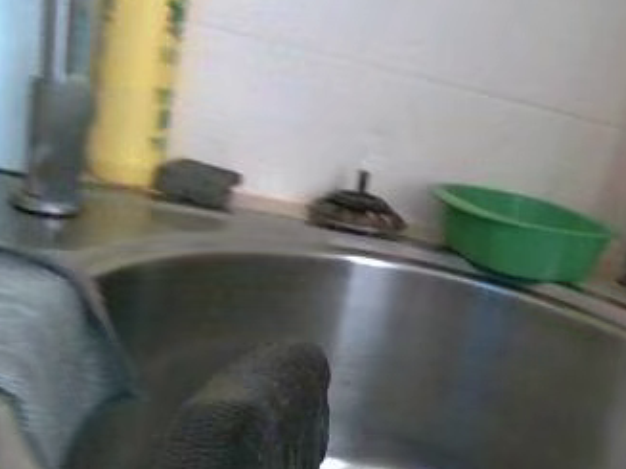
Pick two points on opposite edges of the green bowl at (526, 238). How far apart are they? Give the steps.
True size ≈ 11.4 cm
Edge pixels: (444, 218), (599, 256)
Size in pixels = √((599 - 444)² + (256 - 218)²) = 160 px
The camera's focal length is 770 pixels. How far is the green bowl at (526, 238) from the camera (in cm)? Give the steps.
Distance = focal length · true size / size in pixels = 770 · 11.4 / 160 = 54.9 cm
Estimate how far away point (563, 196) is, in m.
0.659
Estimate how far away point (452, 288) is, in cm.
53.3
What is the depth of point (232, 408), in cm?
7.4
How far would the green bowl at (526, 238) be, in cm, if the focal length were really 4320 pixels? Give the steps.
Distance = focal length · true size / size in pixels = 4320 · 11.4 / 160 = 307.8 cm
